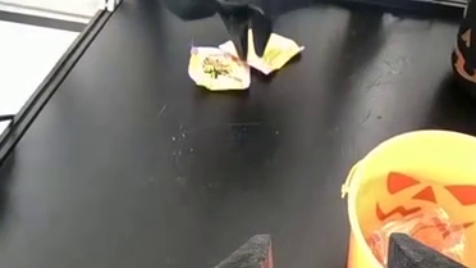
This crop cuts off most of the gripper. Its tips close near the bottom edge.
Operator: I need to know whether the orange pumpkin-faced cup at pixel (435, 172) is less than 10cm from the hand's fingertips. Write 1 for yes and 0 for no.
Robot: 0
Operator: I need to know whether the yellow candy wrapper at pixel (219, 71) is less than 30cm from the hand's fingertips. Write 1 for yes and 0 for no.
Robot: 0
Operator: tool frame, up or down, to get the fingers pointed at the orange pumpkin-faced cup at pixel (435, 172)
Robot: down
